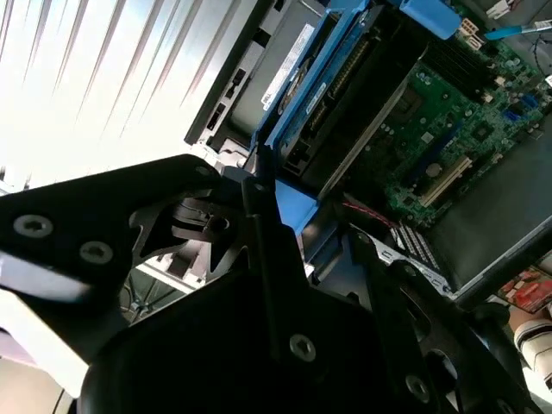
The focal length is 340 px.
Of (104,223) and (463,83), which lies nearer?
(104,223)

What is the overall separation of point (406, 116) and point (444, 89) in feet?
0.17

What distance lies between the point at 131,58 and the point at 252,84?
9.33 inches

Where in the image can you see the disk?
(333, 83)

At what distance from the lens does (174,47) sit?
431 mm

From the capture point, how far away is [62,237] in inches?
2.61

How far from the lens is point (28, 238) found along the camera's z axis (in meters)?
0.06

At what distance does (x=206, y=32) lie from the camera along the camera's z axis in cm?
26.8

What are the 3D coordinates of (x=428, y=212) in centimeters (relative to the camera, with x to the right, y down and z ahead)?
(22.5, 1.1, 49.9)

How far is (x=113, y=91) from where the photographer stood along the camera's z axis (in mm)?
462

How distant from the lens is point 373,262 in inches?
4.12

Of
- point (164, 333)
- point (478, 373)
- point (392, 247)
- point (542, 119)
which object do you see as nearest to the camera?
point (164, 333)

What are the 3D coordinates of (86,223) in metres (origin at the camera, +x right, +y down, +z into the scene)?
(-0.040, 0.004, 0.072)

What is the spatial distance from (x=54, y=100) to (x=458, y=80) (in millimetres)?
533

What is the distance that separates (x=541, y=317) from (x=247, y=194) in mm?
888

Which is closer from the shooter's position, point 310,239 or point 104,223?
point 104,223

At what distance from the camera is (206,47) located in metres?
0.27

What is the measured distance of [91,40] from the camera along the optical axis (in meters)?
0.43
